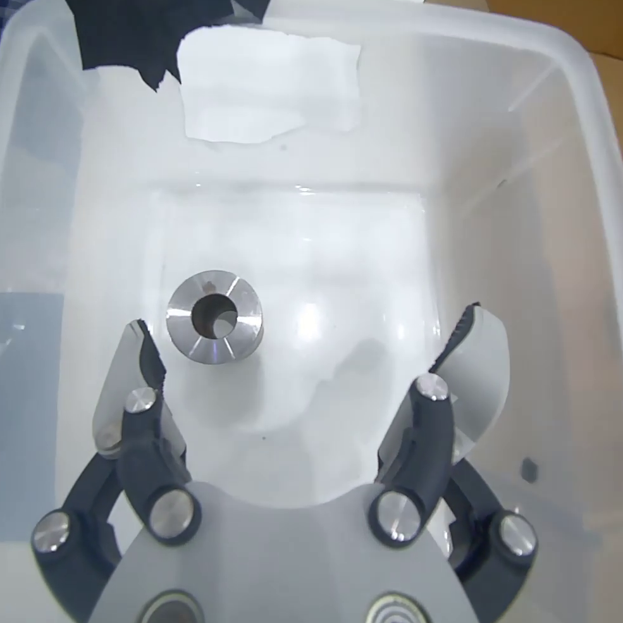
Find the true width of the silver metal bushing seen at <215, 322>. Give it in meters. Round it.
Approx. 0.04 meters

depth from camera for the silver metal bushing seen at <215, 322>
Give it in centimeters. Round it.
Approx. 13 centimeters

